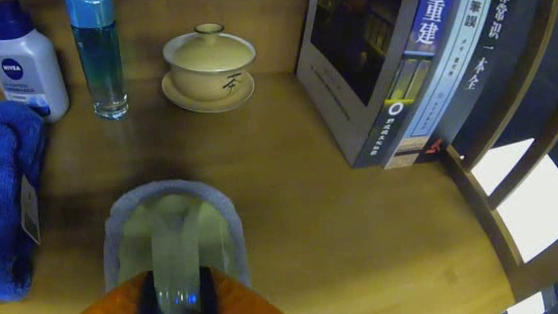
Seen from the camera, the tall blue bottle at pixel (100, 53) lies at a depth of 25 centimeters.
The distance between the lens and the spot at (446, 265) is 25 centimeters.
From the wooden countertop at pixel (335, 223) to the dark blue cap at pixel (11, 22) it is 33 centimeters.
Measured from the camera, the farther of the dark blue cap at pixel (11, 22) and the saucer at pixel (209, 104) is the saucer.
